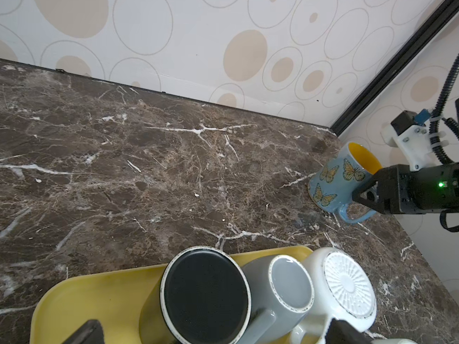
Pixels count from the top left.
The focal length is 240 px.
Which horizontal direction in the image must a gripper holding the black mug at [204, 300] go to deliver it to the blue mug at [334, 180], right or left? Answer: Right
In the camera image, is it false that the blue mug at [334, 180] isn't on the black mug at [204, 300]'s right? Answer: Yes
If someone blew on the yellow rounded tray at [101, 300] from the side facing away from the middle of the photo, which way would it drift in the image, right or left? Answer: Right
